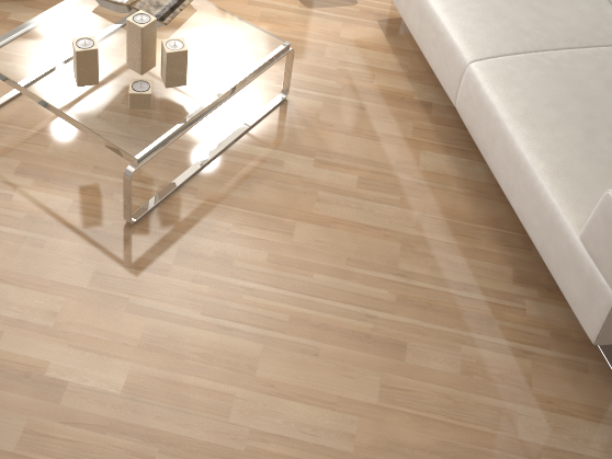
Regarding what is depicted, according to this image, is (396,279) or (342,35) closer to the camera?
(396,279)

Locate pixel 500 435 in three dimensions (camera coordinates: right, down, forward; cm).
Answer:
(47, 49, 250)

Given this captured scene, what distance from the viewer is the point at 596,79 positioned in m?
2.86

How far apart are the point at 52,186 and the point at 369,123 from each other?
1062 millimetres

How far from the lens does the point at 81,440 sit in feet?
7.70

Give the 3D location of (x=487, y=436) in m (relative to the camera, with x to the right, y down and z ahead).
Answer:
(0.44, 0.49, 2.50)

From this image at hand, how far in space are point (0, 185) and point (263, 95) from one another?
932 mm

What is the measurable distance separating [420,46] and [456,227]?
652mm

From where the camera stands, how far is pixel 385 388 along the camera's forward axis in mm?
2549

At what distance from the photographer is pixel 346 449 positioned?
2.42m

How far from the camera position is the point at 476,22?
301 centimetres

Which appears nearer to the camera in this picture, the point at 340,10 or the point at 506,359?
the point at 506,359

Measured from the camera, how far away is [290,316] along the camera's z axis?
8.73 feet

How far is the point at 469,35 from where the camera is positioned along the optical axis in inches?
117

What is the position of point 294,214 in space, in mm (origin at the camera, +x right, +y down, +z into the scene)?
(-35, -48, 2907)

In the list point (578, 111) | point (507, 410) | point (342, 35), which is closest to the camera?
point (507, 410)

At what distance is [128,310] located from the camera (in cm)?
261

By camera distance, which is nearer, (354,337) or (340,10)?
(354,337)

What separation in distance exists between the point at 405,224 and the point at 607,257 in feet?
2.39

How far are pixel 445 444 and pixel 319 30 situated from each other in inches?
65.9

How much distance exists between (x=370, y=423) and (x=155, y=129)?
38.3 inches

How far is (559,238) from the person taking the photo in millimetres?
2525

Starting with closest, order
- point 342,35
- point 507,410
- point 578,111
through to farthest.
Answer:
point 507,410, point 578,111, point 342,35
